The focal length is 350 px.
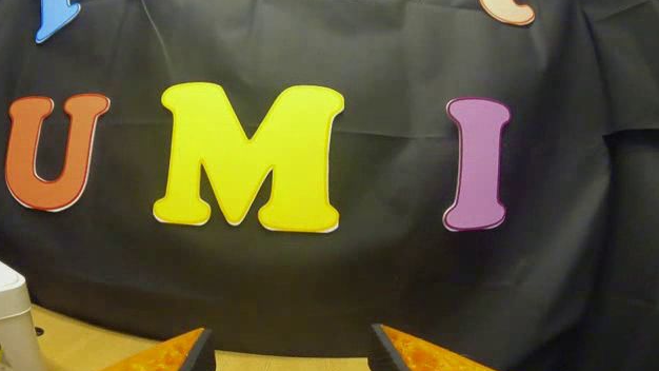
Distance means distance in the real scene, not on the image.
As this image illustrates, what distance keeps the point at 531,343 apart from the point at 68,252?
3.869 ft

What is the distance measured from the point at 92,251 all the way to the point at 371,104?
2.274 ft

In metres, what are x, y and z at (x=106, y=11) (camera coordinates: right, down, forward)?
(-0.540, -0.498, 0.586)

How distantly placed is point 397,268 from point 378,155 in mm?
258

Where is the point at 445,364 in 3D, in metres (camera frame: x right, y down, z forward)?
(0.047, 0.077, 0.107)

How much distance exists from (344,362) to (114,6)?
3.656ft

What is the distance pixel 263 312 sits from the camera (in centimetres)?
63.0

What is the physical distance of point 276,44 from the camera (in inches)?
24.60

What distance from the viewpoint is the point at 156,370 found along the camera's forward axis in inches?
3.71

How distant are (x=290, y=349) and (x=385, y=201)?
414 mm

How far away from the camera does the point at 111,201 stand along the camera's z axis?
0.589 meters

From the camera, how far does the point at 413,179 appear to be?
64.4cm

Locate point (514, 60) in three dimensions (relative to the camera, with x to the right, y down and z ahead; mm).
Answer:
(447, -329, 657)

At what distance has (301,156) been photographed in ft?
2.053

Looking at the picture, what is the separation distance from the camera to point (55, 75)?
1.889 feet

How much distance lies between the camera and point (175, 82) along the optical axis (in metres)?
0.602

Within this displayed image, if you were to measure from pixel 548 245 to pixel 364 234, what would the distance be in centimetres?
46.5

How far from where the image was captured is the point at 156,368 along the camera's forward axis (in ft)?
0.315
